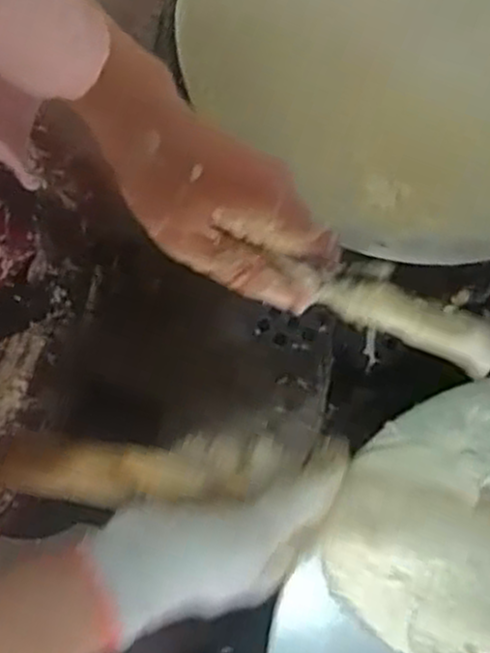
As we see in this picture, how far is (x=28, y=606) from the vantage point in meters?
0.44

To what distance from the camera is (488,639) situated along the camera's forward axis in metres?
0.54

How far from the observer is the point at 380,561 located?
1.736 ft

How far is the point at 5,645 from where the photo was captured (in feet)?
1.41

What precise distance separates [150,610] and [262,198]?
0.807 feet

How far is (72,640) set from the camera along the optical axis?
44.3 centimetres

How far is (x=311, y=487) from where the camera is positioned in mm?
500

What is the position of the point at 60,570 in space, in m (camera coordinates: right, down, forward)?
(-0.100, 0.126, 0.460)

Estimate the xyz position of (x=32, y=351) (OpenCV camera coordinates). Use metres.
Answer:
(-0.154, 0.013, 0.583)

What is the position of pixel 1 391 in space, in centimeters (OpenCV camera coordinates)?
(-16.6, 3.9, 55.5)

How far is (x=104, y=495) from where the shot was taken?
0.52 meters

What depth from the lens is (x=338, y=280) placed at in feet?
1.12

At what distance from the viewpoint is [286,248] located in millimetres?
346

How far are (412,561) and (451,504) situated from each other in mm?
43
